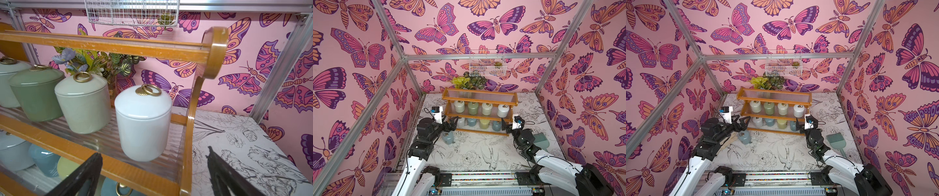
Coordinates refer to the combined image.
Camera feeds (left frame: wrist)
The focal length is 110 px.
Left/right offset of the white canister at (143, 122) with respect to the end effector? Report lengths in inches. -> left by 0.5
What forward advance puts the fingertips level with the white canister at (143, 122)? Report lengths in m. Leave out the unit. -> 0.034
